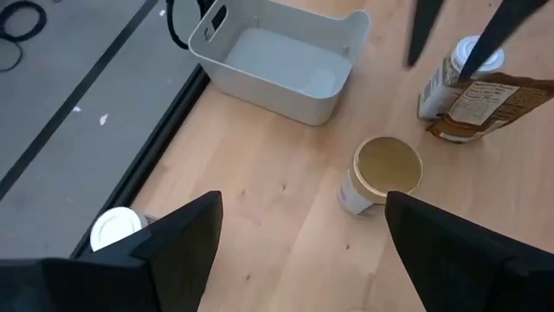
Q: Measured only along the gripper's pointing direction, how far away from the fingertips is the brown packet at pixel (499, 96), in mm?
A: 179 mm
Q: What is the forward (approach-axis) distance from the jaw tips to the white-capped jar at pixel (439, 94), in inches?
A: 8.9 in
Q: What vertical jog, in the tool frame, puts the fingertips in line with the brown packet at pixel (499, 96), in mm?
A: up: 20 mm
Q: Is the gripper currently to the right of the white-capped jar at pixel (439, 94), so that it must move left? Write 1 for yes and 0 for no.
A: 0
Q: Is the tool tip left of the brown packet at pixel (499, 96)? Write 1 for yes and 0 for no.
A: 1
